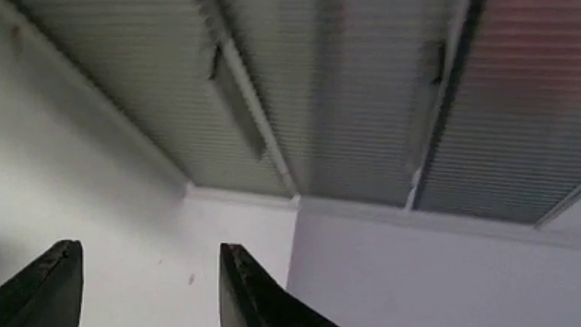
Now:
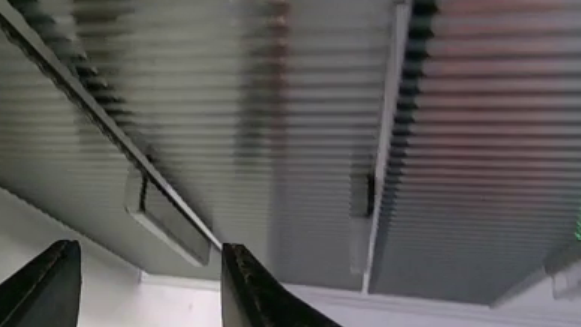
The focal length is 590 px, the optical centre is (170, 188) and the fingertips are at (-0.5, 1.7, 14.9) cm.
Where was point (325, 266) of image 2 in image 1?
[373, 173]
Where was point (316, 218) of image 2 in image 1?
[371, 107]
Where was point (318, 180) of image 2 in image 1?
[386, 53]
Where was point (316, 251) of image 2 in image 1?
[368, 151]
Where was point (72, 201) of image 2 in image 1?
[139, 83]
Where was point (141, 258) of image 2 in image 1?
[191, 164]
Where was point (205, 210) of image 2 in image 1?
[266, 92]
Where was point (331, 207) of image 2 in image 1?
[388, 93]
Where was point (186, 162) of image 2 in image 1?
[257, 30]
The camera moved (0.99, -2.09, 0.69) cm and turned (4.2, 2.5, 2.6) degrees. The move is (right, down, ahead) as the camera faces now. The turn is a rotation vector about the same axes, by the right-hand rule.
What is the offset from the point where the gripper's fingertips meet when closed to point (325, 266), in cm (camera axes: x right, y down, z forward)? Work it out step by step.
In image 1: (373, 173)
Lens distortion: small
Without the rotation = (373, 173) rotated by (-4.2, -2.5, -2.6) degrees = (345, 208)
Shift in y = 208 − 266 = -58 px
Pixels from centre = 208 − 188 = 20 px
Depth = (focal length × move down − pixels from centre × move ahead) ÷ shift = (590 × (-2.09) − 20 × 0.69) ÷ (-58) = (-1233.1 − 13.8) ÷ (-58) = -1246.9 ÷ (-58) = 21.5 cm
Right of the camera = (x − centre x) × depth ÷ focal length = (325 − 170) × 21.5 ÷ 590 = 5.6 cm
Down from the camera = (y − centre y) × depth ÷ focal length = (266 − 188) × 21.5 ÷ 590 = 2.8 cm
From the fingertips = (right, down, depth) − fingertips = (5.6, 2.8, 21.5) − (-0.5, 1.7, 14.9) = (6.1, 1.1, 6.6) cm
Between the fingers? no
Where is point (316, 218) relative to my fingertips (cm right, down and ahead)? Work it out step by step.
In image 1: (371, 107)
Lens distortion: small
Without the rotation = (371, 107) rotated by (-4.2, -2.5, -2.6) degrees = (338, 143)
Shift in y = 143 − 218 = -75 px
Pixels from centre = 143 − 188 = -45 px
Depth = (focal length × move down − pixels from centre × move ahead) ÷ shift = (590 × (-2.09) − (-45) × 0.69) ÷ (-75) = (-1233.1 − (-31.05)) ÷ (-75) = -1202.05 ÷ (-75) = 16.0 cm
Right of the camera = (x − centre x) × depth ÷ focal length = (316 − 170) × 16.0 ÷ 590 = 4.0 cm
Down from the camera = (y − centre y) × depth ÷ focal length = (218 − 188) × 16.0 ÷ 590 = 0.8 cm
From the fingertips = (right, down, depth) − fingertips = (4.0, 0.8, 16.0) − (-0.5, 1.7, 14.9) = (4.5, -0.9, 1.1) cm
Between the fingers? maybe
